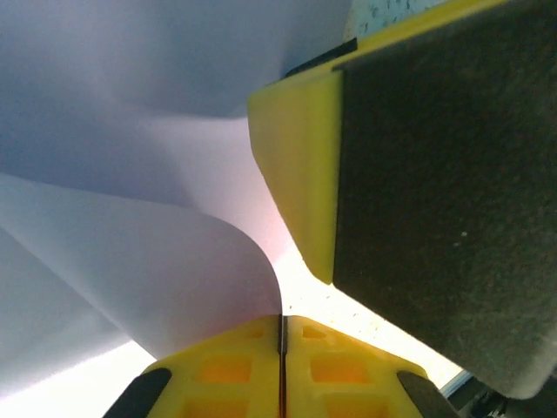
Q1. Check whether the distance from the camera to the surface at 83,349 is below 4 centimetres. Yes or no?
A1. no

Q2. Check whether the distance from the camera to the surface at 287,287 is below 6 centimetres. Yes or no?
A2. no

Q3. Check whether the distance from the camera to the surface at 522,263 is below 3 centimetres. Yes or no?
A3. no

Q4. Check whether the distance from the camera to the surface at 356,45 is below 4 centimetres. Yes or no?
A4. no

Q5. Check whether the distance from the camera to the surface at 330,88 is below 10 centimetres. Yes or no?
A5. yes

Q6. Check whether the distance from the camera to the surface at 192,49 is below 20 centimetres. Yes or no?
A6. yes

